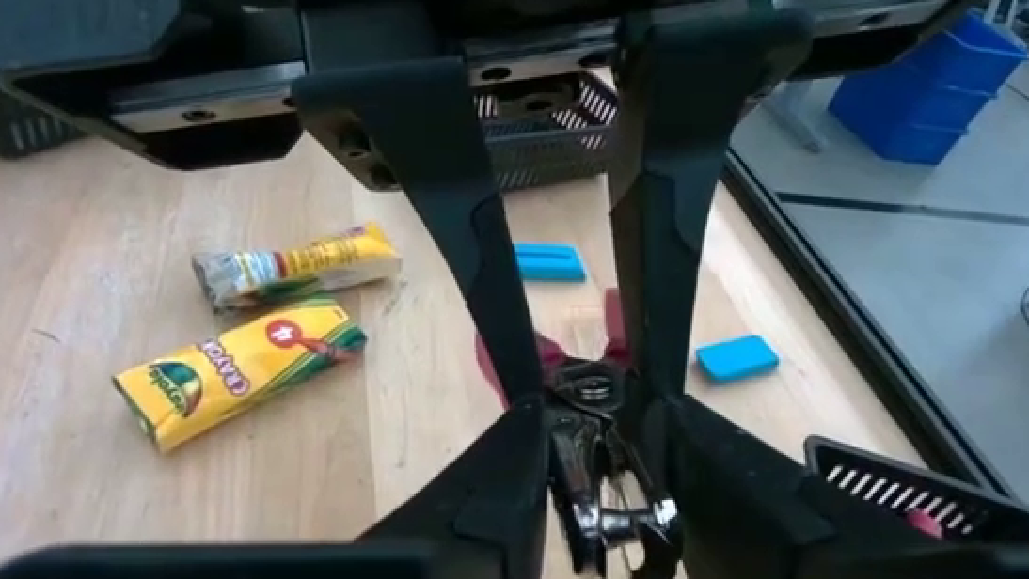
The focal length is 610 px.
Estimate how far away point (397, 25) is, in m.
0.102
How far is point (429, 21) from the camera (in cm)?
10.5
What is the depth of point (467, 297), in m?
0.115
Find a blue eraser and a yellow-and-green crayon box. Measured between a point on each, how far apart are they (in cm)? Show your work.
Blue eraser: pixel (740, 358), depth ≈ 35.2 cm
Yellow-and-green crayon box: pixel (200, 384), depth ≈ 24.1 cm
Difference in the image plane ≈ 24.9 cm
Depth difference = 35.2 - 24.1 = 11.1 cm
Straight-line distance = √(difference in the image plane² + depth difference²) = √(24.9² + 11.1²) = 27.3 cm
